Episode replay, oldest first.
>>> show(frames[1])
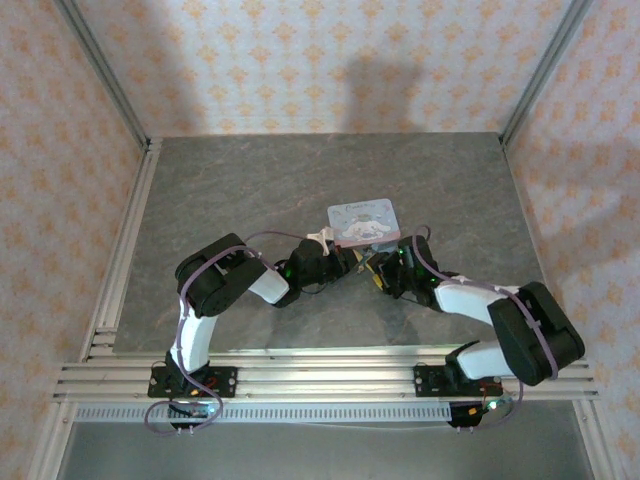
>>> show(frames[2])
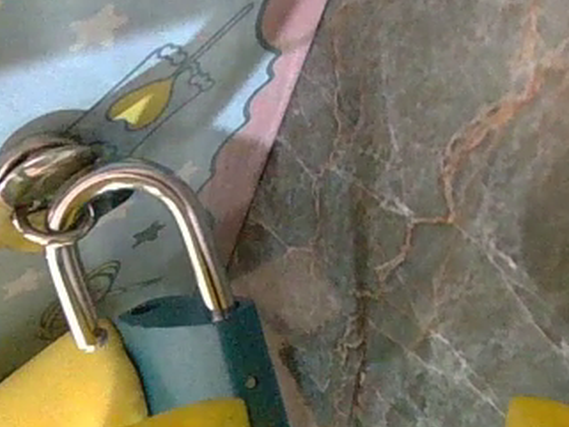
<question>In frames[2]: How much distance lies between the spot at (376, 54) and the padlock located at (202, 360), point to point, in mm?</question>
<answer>52</answer>
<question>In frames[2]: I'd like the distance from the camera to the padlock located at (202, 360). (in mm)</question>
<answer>108</answer>
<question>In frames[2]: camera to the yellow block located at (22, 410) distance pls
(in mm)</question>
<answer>113</answer>
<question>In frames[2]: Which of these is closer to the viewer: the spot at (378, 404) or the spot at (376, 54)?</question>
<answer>spot at (376, 54)</answer>
